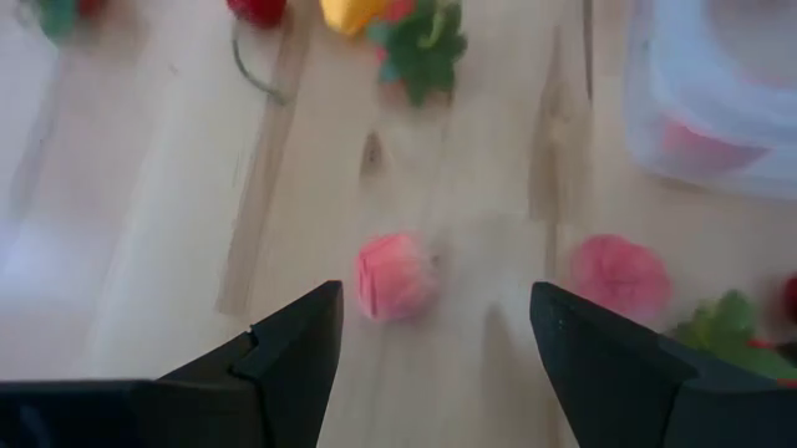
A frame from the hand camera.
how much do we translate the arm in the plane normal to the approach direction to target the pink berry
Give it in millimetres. left 11 mm, up 1 mm
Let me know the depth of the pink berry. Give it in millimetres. 121 mm
